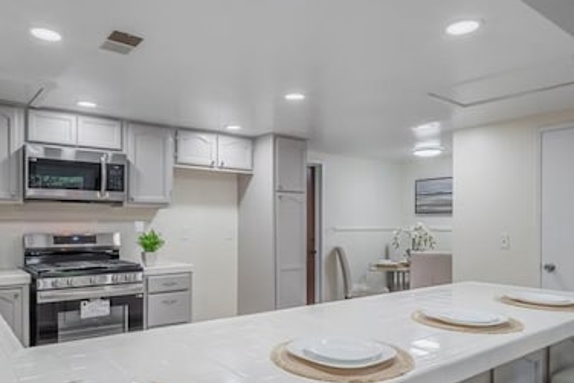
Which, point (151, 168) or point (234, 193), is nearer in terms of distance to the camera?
point (151, 168)

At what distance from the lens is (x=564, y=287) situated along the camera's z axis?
11.6 ft

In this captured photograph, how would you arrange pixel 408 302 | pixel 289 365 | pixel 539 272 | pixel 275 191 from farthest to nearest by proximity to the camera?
1. pixel 275 191
2. pixel 539 272
3. pixel 408 302
4. pixel 289 365

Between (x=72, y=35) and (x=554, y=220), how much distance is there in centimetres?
372

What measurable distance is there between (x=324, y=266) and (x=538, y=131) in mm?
2874

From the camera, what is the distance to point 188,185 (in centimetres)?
452

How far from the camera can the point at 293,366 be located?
107 centimetres

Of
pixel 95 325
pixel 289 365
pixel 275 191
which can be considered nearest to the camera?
pixel 289 365

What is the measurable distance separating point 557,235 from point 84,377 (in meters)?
3.79

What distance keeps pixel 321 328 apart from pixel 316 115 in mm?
2536

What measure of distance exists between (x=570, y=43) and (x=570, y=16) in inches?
6.6

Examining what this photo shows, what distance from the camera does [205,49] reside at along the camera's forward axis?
233 centimetres

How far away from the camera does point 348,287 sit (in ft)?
18.5

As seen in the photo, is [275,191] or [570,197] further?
[275,191]

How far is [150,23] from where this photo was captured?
2.03 meters

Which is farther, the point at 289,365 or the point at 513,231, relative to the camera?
the point at 513,231

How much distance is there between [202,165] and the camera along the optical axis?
4.24m

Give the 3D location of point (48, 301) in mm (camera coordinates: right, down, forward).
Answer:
(-1733, 796, 2908)

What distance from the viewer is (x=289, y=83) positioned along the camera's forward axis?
290cm

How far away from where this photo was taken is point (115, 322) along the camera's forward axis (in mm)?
3239

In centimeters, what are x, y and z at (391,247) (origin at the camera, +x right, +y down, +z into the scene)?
(158, 89, 663)

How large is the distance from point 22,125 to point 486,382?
3495 millimetres

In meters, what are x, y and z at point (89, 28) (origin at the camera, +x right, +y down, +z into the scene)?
(-0.94, -0.77, 2.05)
